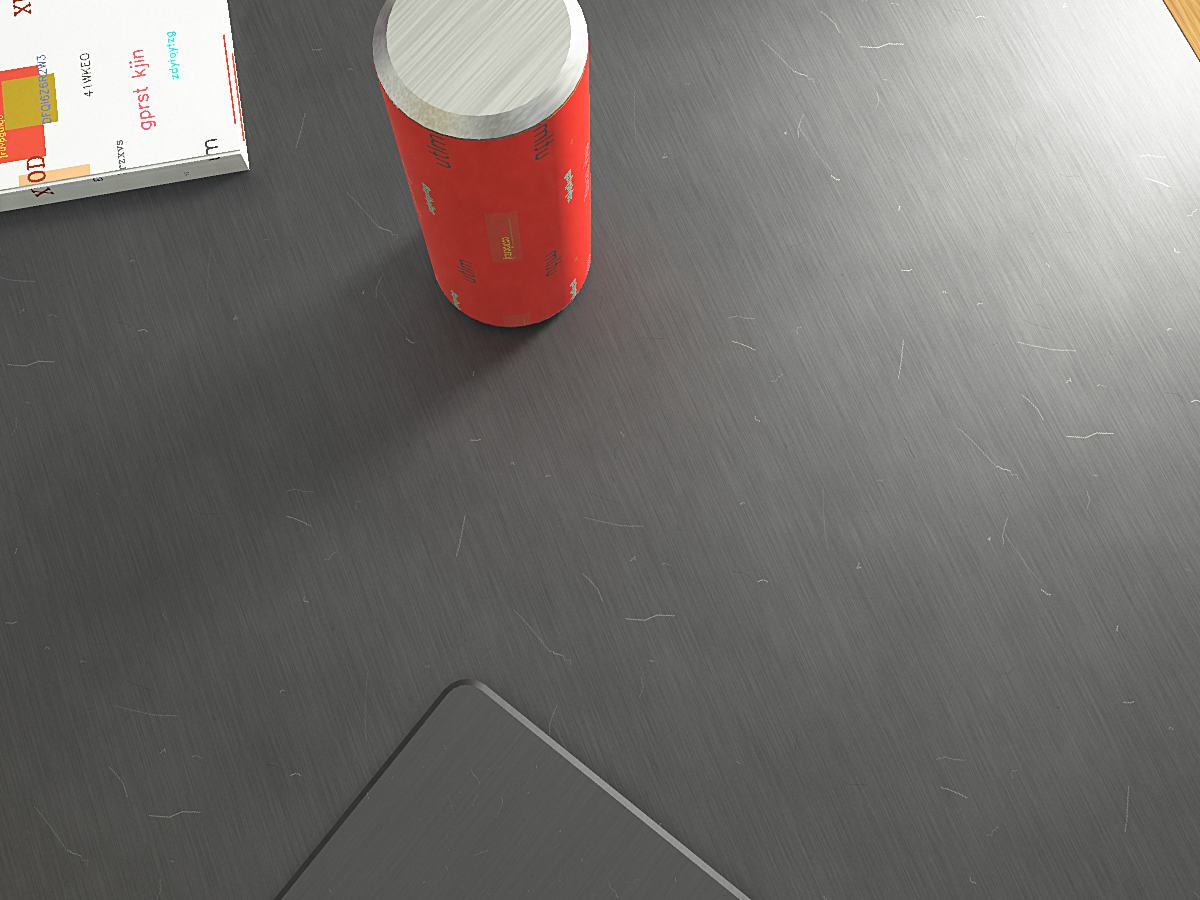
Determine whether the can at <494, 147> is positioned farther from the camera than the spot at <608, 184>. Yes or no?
No

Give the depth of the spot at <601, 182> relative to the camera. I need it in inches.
Somewhere near 18.5 inches.

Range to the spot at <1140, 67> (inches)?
The depth is 19.0 inches.

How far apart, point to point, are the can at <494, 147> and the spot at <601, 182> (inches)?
I'd say 5.5 inches.

